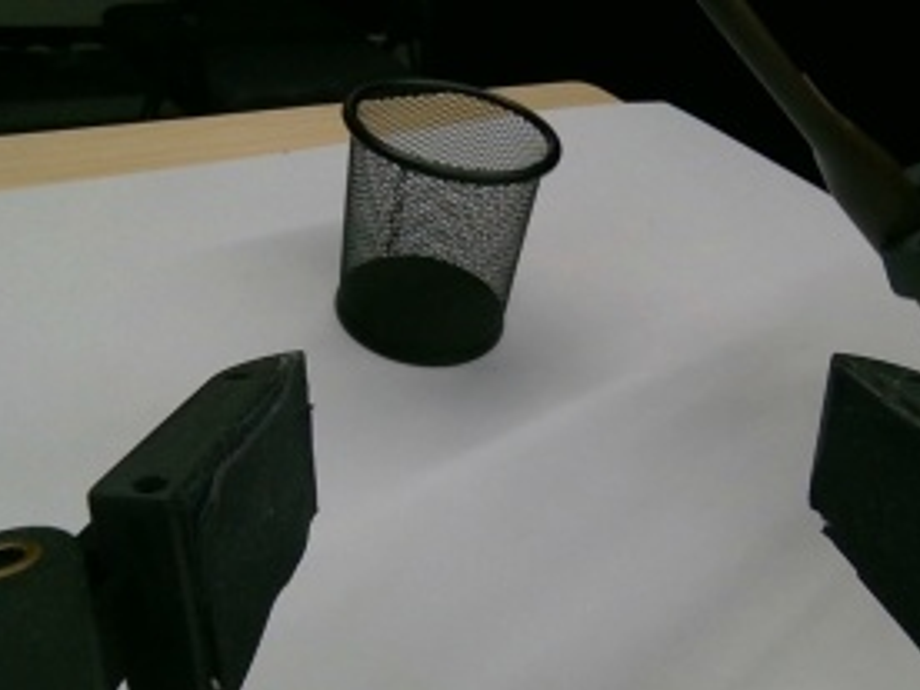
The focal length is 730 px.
The real-world width of the cup at pixel x=415, y=308 is close to 76 mm.
The z-distance from the camera to the cup at pixel x=415, y=308 is 313 mm.
Taking its longest dimension, the cup at pixel x=415, y=308 measures about 127 mm.
